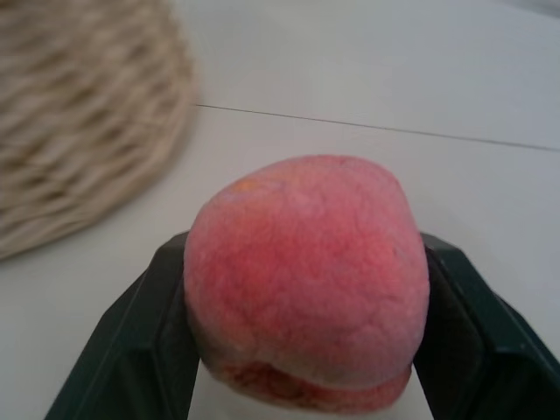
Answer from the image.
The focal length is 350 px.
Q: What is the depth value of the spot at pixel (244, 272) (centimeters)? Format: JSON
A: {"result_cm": 5.8}
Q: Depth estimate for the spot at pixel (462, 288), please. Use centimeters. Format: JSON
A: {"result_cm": 6.4}
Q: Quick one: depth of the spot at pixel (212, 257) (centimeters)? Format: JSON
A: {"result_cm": 6.1}
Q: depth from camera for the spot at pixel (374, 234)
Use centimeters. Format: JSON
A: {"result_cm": 5.9}
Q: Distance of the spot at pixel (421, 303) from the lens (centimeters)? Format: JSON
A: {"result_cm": 6.2}
